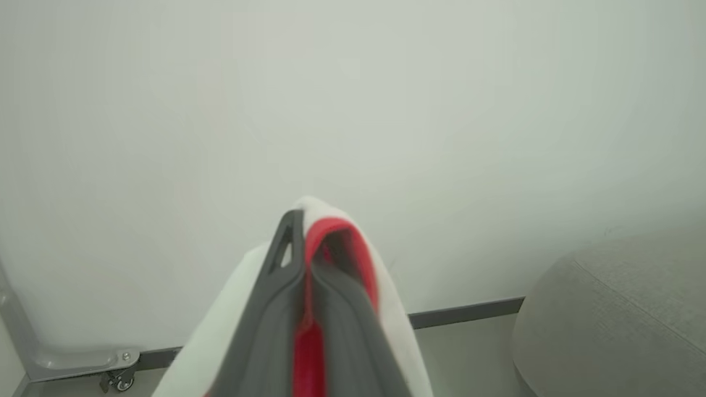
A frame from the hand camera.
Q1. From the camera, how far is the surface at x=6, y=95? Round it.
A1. about 51 centimeters

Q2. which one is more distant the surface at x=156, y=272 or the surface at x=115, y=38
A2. the surface at x=156, y=272

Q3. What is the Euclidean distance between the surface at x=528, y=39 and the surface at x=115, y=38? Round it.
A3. about 74 centimeters

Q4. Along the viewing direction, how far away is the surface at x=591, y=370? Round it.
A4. about 52 centimeters

